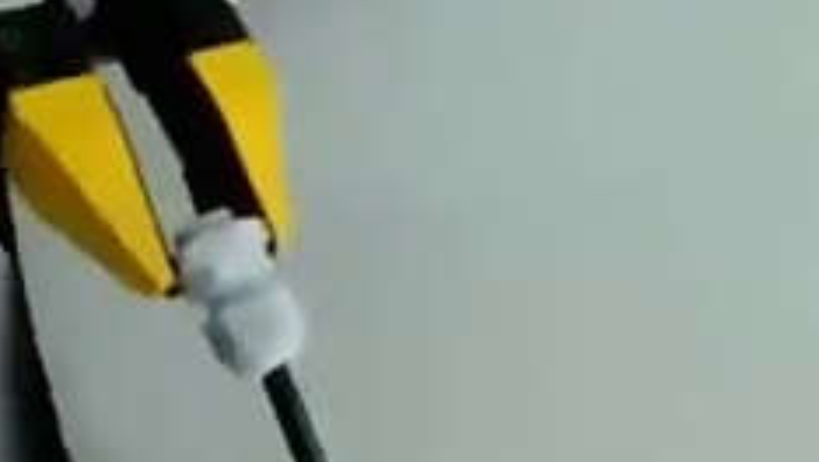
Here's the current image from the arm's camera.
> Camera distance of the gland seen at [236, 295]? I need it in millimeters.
135 millimeters
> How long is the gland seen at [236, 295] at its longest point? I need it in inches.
1.3 inches
